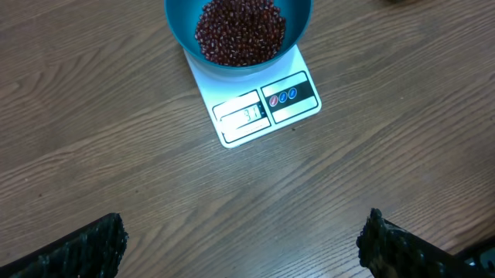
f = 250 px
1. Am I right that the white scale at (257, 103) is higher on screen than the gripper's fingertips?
yes
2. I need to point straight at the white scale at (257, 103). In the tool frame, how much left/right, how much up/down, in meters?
0.012 m to the right; 0.036 m down
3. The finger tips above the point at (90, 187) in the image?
no
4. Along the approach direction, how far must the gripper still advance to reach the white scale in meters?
0.266 m
